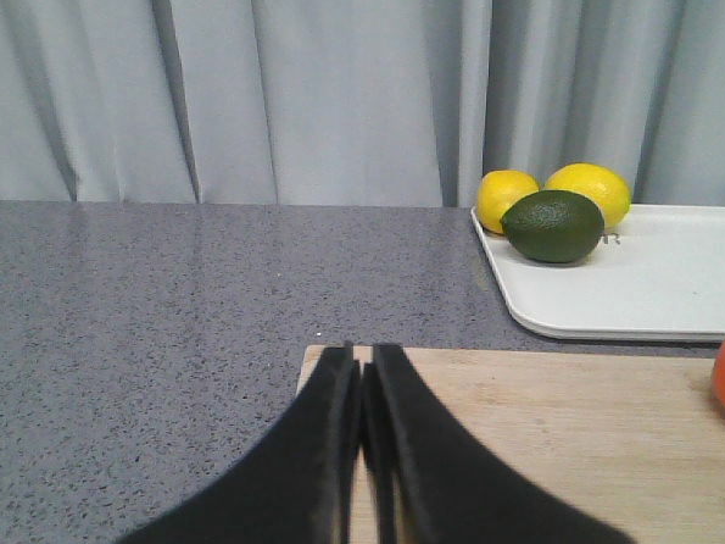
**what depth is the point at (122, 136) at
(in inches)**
The depth of the point at (122, 136) is 25.6 inches.

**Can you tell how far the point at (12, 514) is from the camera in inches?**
From the look of it, the point at (12, 514) is 11.5 inches from the camera.

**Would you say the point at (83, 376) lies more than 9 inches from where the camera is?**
Yes

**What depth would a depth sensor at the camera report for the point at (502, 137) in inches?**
The distance from the camera to the point at (502, 137) is 27.1 inches.

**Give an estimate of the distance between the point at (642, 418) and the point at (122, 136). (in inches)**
The point at (642, 418) and the point at (122, 136) are 22.5 inches apart.

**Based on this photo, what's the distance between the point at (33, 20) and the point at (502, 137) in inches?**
The real-world distance between the point at (33, 20) and the point at (502, 137) is approximately 20.2 inches.

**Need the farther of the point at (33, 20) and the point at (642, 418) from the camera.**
Between the point at (642, 418) and the point at (33, 20), the one that lies farther from the camera is the point at (33, 20).

